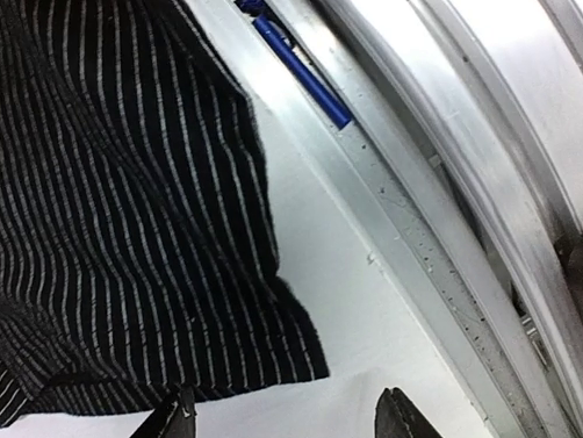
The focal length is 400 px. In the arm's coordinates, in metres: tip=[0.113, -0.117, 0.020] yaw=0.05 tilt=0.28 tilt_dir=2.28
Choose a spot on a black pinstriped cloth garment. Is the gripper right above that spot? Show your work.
Black pinstriped cloth garment: at (103, 253)
Going straight down, the gripper lands at: (298, 367)
Offset right in the image ≈ -0.061 m
Offset up in the image ≈ 0.032 m
Image right, in the arm's axes = (cos(yaw), sin(yaw)) = (cos(0.05), sin(0.05)) = (0.999, 0.050)
Image up, in the arm's axes = (-sin(yaw), cos(yaw)) = (-0.050, 0.999)
Move = offset right × image right + offset up × image up = -0.061 × (0.999, 0.050) + 0.032 × (-0.050, 0.999) = (-0.063, 0.029) m
New position = tip + move = (0.113, -0.117) + (-0.063, 0.029) = (0.050, -0.088) m
Length of the move = √((-0.063)² + 0.029²) = 0.069 m
Lined up (within 0.02 m)? 0.069 ≥ 0.02, so no
